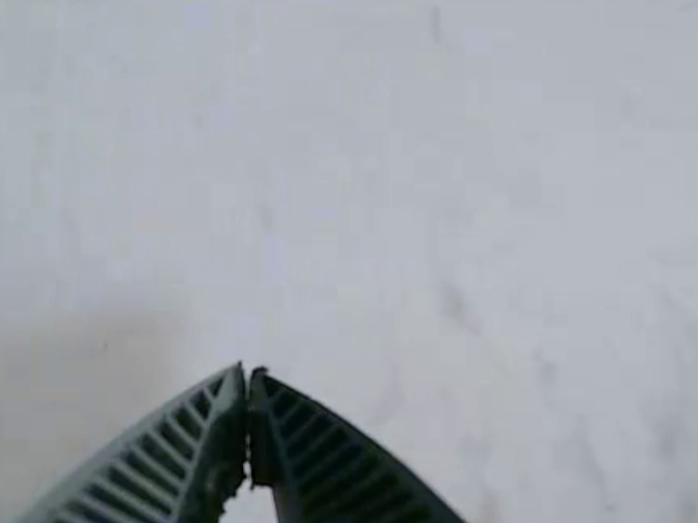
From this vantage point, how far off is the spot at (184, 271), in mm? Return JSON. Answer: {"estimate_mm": 151}
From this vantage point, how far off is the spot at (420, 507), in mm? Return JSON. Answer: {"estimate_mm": 95}
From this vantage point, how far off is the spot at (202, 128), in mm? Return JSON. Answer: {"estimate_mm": 160}
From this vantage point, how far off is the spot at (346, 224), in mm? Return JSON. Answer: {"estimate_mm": 158}
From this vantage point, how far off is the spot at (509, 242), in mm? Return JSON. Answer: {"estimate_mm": 161}
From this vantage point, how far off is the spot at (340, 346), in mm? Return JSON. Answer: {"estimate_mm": 152}
